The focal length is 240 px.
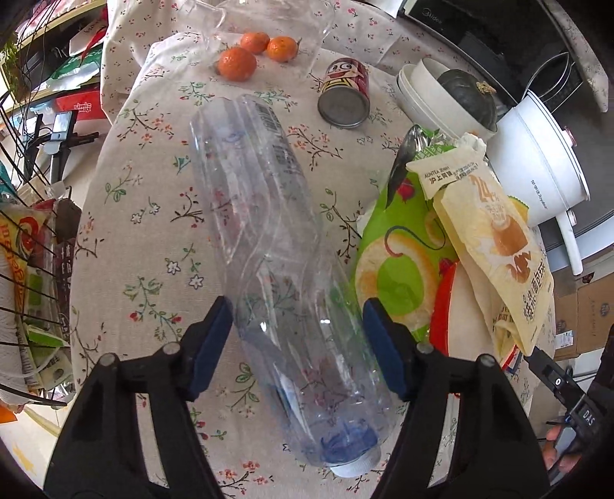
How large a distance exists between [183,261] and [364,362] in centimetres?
11.9

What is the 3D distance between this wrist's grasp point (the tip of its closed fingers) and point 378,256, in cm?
5.8

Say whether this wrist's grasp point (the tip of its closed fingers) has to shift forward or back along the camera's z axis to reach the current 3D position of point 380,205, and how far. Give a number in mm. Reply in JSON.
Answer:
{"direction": "forward", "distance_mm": 24}

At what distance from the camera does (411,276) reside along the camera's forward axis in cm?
13.6

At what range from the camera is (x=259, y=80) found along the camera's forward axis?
215 mm

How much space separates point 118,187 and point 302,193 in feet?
0.472

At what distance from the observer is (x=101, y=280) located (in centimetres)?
11.5

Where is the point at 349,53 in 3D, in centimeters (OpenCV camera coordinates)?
(9.1, -32.8, 30.9)

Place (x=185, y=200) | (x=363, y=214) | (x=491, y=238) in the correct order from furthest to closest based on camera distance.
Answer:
1. (x=363, y=214)
2. (x=185, y=200)
3. (x=491, y=238)

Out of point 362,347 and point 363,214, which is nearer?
point 362,347

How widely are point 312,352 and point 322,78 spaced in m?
0.302

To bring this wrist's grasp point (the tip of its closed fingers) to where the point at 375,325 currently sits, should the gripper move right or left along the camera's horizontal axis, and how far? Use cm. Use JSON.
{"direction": "right", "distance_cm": 3.3}

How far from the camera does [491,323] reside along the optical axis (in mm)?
105

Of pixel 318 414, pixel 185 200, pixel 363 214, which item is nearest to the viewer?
pixel 318 414

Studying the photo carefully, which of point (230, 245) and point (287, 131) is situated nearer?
point (230, 245)

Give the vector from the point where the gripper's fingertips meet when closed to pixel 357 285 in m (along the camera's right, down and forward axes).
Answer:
(0.038, -0.008, 0.011)

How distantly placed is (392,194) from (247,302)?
0.395 feet

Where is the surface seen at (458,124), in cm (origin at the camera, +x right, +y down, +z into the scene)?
(20.0, -14.5, 21.5)

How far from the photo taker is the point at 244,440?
4.23 inches

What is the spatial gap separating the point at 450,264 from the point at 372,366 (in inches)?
3.76

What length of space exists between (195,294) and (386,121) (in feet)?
0.905

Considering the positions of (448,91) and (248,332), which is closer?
(248,332)

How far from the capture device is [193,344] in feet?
0.240

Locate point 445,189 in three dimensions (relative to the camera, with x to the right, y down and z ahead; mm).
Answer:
(91, -32, 121)

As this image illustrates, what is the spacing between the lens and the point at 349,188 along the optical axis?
0.634 ft

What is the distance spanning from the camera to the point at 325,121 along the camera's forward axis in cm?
21.6

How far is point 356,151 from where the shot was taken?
21.3 cm
